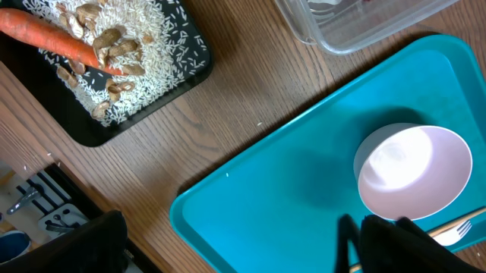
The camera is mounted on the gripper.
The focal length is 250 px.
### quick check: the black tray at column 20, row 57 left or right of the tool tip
left

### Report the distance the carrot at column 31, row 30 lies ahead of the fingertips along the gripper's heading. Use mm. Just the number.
198

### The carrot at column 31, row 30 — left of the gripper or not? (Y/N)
Y.

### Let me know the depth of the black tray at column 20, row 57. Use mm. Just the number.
273

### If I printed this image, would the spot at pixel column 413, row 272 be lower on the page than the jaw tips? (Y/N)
Y.

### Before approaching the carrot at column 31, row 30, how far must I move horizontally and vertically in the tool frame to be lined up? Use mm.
215 left; 61 up

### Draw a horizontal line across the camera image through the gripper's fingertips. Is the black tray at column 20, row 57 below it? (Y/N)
N.

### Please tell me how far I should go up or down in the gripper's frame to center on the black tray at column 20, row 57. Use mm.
33 up

